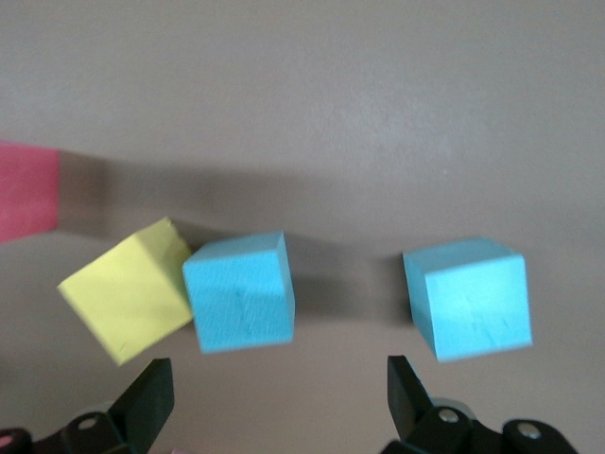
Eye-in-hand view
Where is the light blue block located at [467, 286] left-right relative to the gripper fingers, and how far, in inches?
4.3 in right
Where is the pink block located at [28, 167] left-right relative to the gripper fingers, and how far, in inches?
6.7 in left
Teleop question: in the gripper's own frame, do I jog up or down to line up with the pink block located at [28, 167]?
Up
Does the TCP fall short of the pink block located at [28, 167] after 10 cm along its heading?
No
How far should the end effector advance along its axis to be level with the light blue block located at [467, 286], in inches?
Roughly 2.2 in
